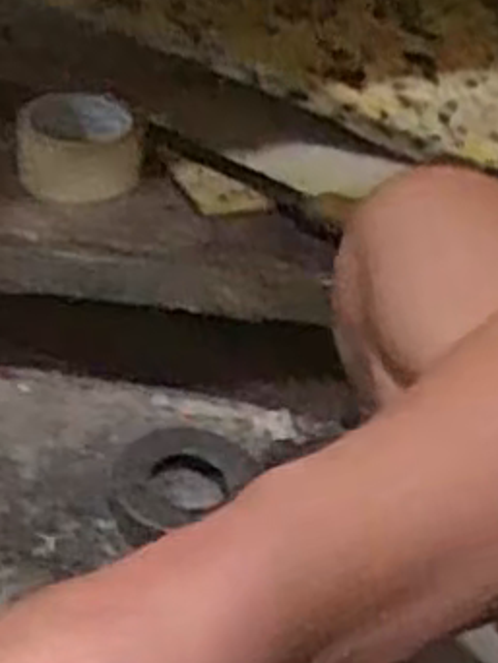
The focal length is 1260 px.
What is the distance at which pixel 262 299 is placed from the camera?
928 millimetres

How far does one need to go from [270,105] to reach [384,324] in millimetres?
324

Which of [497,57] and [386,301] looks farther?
[497,57]

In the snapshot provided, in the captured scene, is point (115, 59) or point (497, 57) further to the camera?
point (497, 57)

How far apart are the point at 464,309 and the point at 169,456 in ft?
1.07

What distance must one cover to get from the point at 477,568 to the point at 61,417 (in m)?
0.75

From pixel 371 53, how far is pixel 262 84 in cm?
9.5

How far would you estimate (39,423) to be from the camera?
1.02 meters

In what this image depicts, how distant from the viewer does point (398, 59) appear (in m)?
0.99

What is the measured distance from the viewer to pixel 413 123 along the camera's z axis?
3.259ft

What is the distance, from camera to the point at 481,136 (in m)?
1.00

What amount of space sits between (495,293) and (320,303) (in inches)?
9.35

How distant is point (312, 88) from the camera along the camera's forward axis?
37.81 inches

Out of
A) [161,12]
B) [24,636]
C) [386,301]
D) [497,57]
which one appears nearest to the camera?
[24,636]

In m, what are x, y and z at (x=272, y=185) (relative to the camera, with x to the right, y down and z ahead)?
(0.017, -0.110, 0.952)

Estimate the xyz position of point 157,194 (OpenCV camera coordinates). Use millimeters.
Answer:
(-68, -102, 945)

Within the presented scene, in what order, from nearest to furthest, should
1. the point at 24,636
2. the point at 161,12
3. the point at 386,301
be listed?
the point at 24,636, the point at 386,301, the point at 161,12

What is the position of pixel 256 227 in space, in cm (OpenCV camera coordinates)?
(0.5, -7.6, 93.2)

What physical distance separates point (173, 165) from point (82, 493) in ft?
0.86

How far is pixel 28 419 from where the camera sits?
102.1 centimetres

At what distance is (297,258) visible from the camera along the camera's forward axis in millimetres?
925

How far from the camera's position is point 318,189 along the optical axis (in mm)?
956

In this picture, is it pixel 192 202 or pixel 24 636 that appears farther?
pixel 192 202
